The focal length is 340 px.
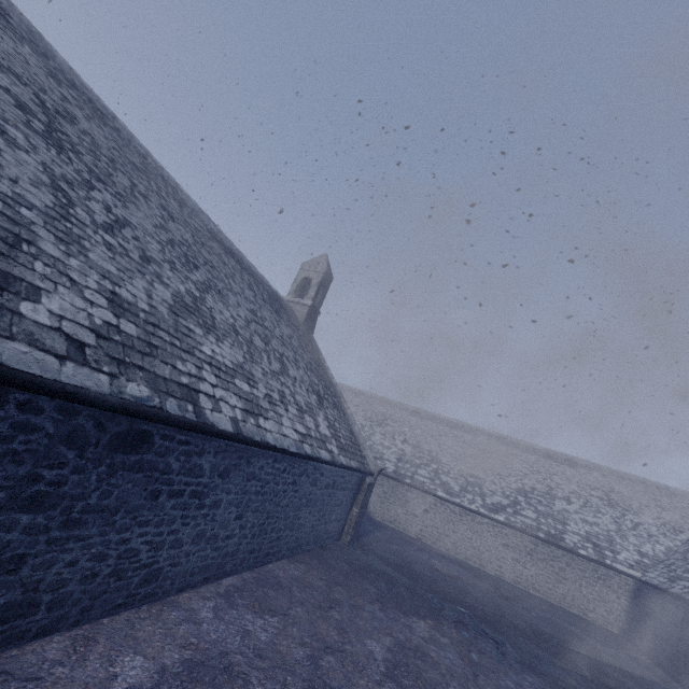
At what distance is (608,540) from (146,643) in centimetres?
2413

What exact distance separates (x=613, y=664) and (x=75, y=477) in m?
17.6

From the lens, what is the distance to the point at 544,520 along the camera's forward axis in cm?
2058

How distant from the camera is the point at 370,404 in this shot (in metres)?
31.4

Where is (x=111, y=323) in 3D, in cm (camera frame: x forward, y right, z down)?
(473, -320, -29)

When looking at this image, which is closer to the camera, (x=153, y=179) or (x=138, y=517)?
(x=138, y=517)

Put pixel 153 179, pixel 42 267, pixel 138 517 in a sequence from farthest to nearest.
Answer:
1. pixel 153 179
2. pixel 138 517
3. pixel 42 267

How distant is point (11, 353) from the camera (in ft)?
10.6

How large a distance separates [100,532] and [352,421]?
12504mm

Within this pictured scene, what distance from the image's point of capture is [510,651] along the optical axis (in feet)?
31.1

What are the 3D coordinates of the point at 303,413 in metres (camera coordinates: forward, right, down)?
(10.52, -1.27, 2.12)

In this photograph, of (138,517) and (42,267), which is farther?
(138,517)

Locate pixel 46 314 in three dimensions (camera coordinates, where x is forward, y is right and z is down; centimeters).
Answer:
(384, -331, -33)

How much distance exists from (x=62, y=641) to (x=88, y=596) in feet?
1.49

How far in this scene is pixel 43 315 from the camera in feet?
12.4

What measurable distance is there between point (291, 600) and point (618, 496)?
81.7ft

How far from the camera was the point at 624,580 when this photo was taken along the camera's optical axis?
17906 mm

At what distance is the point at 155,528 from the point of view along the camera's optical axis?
530 centimetres

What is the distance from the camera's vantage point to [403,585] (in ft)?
37.7

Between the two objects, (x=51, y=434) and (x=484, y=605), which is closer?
(x=51, y=434)

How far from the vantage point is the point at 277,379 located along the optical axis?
9.95 meters

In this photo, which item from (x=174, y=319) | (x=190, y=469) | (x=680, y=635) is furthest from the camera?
(x=680, y=635)

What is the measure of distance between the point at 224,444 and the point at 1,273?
3980 millimetres
